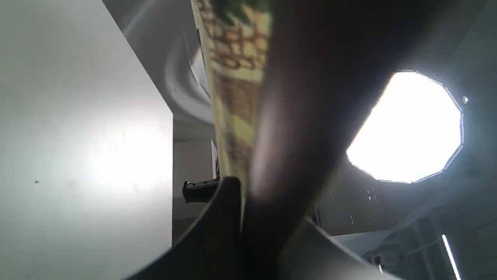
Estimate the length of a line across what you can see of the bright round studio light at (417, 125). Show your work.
Real size ~ 96.5 cm
Edge pixels: (384, 180), (442, 85)
Apparent size = sqrt((442 - 384)**2 + (180 - 85)**2) = 111 px
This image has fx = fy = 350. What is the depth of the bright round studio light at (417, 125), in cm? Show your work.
Depth = focal length * real size / apparent size = 350 * 96.5 / 111 = 304.3 cm
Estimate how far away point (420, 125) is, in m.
2.890
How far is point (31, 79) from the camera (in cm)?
34.3
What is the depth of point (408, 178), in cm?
278.7
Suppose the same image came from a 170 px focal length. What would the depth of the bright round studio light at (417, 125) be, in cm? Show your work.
Depth = focal length * real size / apparent size = 170 * 96.5 / 111 = 147.8 cm
